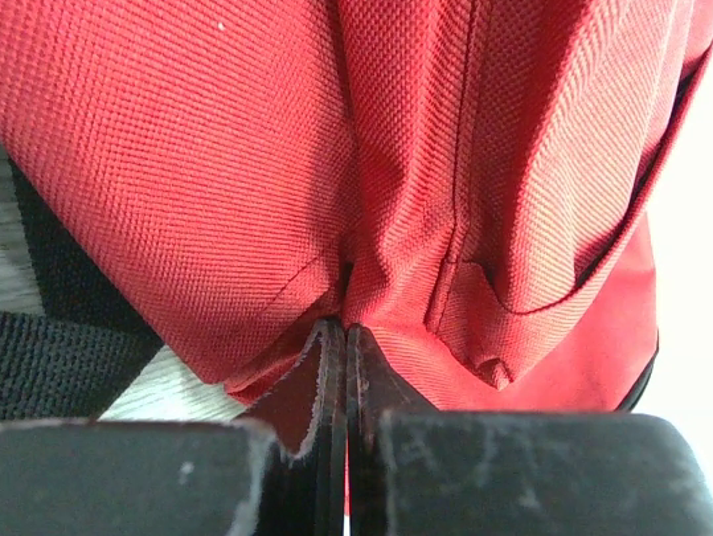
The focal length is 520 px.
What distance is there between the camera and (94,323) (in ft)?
0.383

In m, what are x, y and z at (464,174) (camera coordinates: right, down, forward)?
(0.025, -0.022, 0.121)

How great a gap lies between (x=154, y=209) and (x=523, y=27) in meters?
0.077

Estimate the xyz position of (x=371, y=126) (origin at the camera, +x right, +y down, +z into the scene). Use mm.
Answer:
(3, -30, 112)

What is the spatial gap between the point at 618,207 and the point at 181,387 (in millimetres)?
131

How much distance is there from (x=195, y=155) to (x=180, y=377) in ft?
0.247

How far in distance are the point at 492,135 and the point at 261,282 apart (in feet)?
0.202

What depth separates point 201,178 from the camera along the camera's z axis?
0.330 ft

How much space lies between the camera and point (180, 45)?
3.37 inches

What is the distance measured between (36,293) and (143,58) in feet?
0.192

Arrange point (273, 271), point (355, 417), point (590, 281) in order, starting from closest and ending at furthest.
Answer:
point (355, 417) < point (273, 271) < point (590, 281)

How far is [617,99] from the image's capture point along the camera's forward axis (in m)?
0.116

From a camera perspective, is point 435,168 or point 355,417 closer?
point 355,417

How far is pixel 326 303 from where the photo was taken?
0.462 ft

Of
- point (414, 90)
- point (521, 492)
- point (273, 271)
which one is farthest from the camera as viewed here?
point (273, 271)

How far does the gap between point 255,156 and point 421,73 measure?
3.7 centimetres

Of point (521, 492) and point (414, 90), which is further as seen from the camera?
point (414, 90)

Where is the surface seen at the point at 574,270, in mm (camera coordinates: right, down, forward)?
(61, 1, 144)

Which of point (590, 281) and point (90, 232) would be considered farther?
point (590, 281)

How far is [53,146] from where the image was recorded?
0.082 meters

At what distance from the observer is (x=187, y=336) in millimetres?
120

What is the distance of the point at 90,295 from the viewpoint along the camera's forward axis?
113mm

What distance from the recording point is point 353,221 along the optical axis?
0.442 feet
